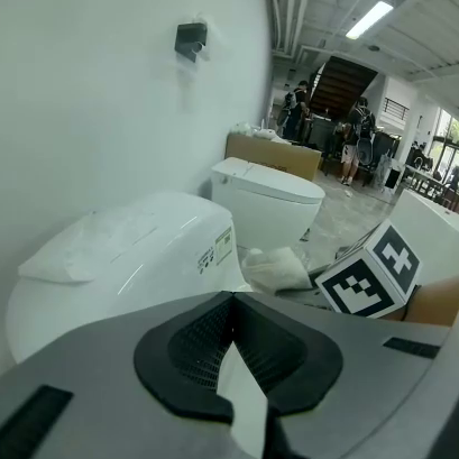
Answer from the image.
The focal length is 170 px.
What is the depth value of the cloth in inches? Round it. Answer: About 10 inches.
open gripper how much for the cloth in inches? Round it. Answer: About 4 inches.
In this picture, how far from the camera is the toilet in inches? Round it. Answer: About 6 inches.
